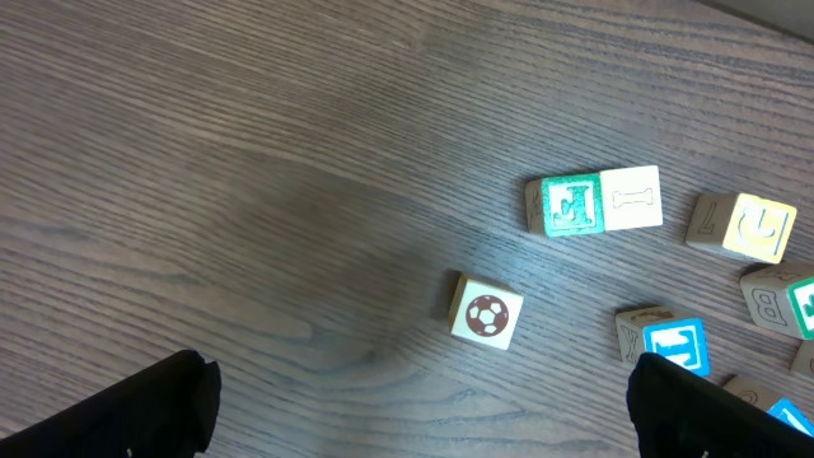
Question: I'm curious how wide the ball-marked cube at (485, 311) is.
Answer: I'd say 3.3 cm.

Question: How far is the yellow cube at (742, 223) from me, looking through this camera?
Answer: About 20.8 cm from the camera.

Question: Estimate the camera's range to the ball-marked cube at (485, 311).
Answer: Looks like 21.1 cm.

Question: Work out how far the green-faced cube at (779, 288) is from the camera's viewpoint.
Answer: It's 21.3 cm away.

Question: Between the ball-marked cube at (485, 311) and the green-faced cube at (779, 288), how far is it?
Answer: I'd say 15.4 cm.

